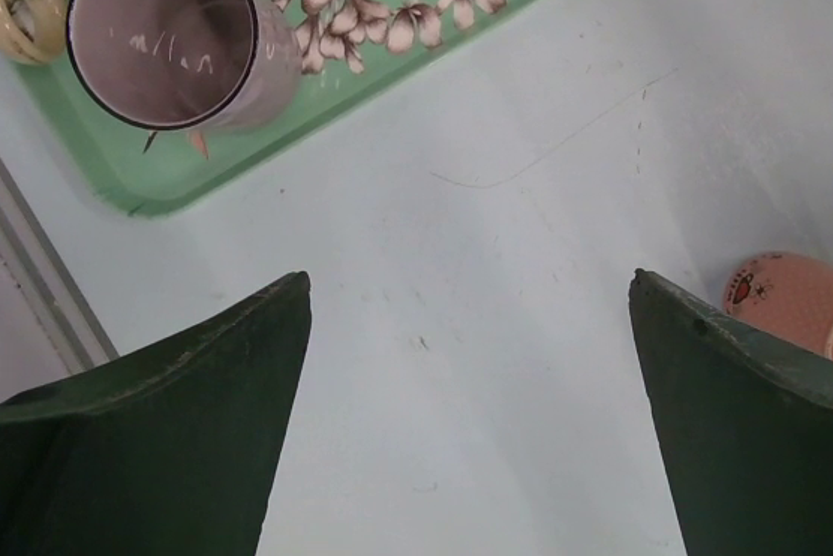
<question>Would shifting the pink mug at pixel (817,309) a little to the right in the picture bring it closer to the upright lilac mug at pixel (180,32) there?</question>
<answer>no</answer>
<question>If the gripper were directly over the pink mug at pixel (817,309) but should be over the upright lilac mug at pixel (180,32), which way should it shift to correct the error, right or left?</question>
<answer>left</answer>
